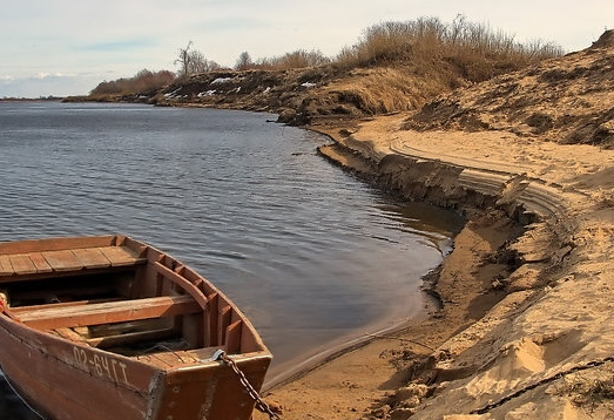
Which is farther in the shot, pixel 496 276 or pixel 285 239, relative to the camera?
pixel 285 239

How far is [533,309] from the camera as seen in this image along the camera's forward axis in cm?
684

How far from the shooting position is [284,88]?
58.9 meters

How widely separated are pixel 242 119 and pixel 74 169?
80.2ft

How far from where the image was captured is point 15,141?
3836 cm

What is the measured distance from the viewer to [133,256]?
30.3 feet

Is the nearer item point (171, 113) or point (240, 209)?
point (240, 209)

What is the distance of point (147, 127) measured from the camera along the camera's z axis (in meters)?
45.4

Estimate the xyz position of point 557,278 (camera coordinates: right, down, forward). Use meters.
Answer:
(2.54, 0.70, 7.99)

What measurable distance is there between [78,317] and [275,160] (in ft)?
60.7

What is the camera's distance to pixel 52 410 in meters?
6.50

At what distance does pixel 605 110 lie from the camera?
16781mm

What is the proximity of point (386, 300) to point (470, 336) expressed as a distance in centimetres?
272

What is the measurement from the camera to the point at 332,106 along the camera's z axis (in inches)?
1538

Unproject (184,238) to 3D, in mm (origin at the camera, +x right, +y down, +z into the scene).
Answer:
(-2096, 489, 13928)

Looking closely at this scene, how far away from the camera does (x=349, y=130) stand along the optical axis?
31986 millimetres

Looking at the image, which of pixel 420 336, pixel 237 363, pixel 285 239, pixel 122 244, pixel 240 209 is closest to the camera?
pixel 237 363

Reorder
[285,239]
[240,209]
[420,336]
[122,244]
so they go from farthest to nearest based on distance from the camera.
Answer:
[240,209]
[285,239]
[122,244]
[420,336]

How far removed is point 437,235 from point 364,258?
193cm

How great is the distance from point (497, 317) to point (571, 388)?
9.69 feet

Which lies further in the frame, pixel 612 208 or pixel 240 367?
pixel 612 208

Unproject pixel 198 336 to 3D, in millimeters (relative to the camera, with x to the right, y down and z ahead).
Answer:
(-978, 1147, 7383)

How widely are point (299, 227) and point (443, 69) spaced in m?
30.1
